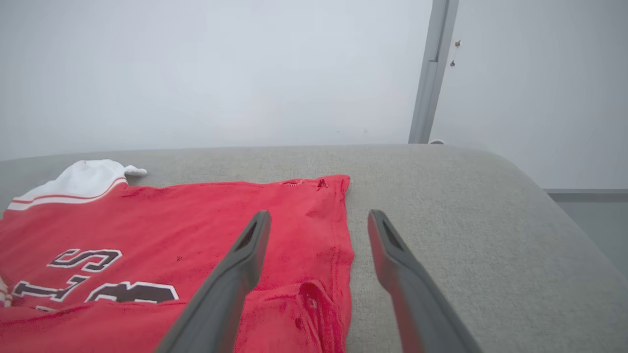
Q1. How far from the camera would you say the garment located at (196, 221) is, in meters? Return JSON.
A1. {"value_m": 0.261}

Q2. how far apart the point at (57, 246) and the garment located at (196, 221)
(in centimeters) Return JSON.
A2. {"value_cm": 14.8}

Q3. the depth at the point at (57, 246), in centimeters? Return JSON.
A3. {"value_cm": 24.5}

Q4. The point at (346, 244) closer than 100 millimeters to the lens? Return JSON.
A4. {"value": false}

